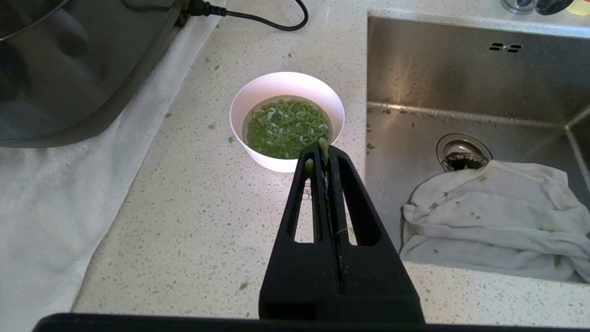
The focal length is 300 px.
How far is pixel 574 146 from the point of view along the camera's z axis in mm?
586

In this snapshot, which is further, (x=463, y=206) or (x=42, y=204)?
(x=463, y=206)

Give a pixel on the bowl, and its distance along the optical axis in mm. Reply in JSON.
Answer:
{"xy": [286, 120], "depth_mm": 323}

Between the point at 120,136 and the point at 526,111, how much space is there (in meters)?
0.715

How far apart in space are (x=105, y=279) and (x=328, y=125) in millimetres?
272

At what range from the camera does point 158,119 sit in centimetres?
36.9

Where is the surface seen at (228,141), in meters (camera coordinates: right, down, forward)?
(-0.082, -0.031, 0.356)

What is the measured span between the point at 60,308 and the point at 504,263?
593 millimetres

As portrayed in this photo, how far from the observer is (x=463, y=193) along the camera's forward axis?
0.509 metres

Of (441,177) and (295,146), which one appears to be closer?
(295,146)

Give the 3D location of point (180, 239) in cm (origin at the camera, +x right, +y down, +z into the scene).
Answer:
(-12.1, 7.6, 30.5)

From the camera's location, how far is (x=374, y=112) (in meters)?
0.608

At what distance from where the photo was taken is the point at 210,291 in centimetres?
28.3

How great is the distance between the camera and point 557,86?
1.746 feet

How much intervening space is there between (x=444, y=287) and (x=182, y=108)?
35.9 cm

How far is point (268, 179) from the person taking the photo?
0.333 metres

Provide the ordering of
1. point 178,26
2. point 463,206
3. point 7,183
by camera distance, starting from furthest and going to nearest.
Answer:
1. point 463,206
2. point 178,26
3. point 7,183

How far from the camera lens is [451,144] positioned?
57.9 centimetres
